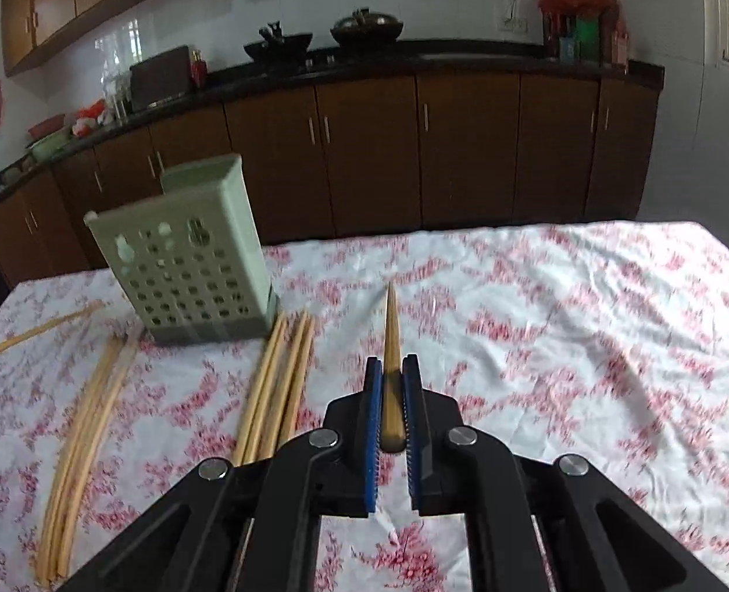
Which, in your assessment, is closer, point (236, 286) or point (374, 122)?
point (236, 286)

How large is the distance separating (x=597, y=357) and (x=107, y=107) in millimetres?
2503

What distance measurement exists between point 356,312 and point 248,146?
126.2 cm

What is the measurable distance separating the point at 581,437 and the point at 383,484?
13.1 centimetres

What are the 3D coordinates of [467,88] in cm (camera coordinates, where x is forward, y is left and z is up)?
(115.9, -37.9, 78.8)

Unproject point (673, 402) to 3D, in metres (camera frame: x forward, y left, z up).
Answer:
(0.186, -0.230, -0.086)

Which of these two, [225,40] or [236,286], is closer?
[236,286]

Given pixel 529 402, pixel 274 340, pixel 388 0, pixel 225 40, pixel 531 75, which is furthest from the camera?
pixel 225 40

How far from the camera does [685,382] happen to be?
0.644 ft

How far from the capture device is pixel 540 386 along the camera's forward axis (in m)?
0.232

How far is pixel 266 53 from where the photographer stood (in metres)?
1.225

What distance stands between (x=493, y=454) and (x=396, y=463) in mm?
156

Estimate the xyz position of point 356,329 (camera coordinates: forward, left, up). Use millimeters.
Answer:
(303, 7, -28)

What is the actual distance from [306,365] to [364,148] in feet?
4.036

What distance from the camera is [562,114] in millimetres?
1180

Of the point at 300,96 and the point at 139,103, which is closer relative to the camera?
the point at 300,96

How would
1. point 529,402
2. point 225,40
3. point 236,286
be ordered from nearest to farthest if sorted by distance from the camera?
point 529,402 < point 236,286 < point 225,40

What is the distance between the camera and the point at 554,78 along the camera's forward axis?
42.98 inches

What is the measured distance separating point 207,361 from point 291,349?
0.259 ft

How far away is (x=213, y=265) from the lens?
256 mm

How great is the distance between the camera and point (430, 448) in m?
0.072

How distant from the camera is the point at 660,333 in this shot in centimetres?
24.2

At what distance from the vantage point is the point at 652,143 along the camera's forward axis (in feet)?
3.913
